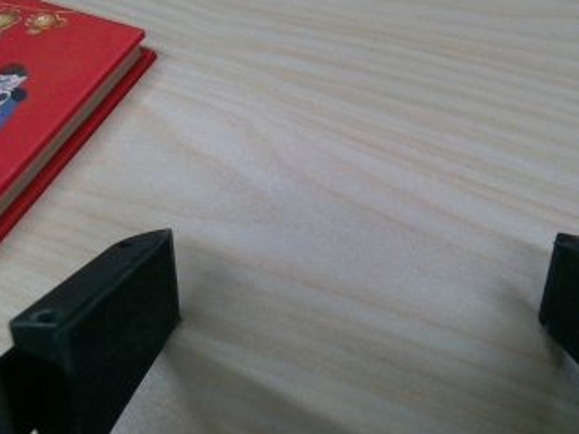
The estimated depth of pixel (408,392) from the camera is 8.8 cm.
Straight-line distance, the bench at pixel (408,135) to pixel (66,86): 10.5 cm.
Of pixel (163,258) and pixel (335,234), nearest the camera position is pixel (163,258).
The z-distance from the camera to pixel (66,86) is 12.4 cm.
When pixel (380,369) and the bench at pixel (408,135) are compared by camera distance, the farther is the bench at pixel (408,135).
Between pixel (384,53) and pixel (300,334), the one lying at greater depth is pixel (384,53).
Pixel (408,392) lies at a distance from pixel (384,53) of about 11.1 cm.
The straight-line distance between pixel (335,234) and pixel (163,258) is 4.7 cm.
